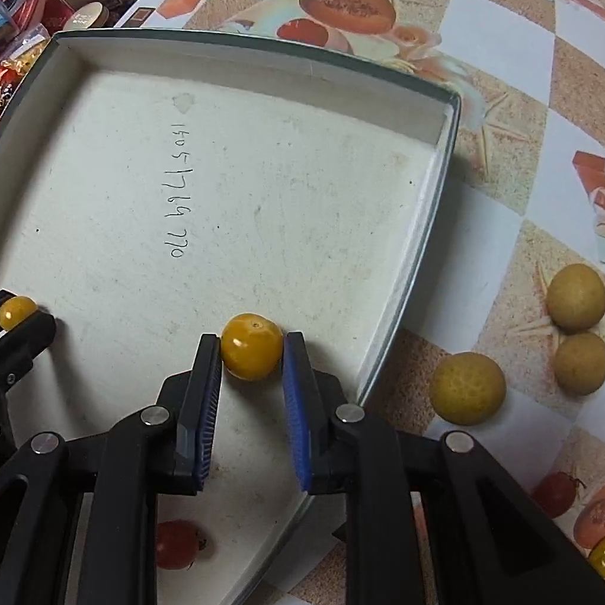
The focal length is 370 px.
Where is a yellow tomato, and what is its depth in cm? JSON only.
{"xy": [252, 341], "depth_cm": 11.3}
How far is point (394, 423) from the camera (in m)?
0.116
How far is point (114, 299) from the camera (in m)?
0.149
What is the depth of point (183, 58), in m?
0.151
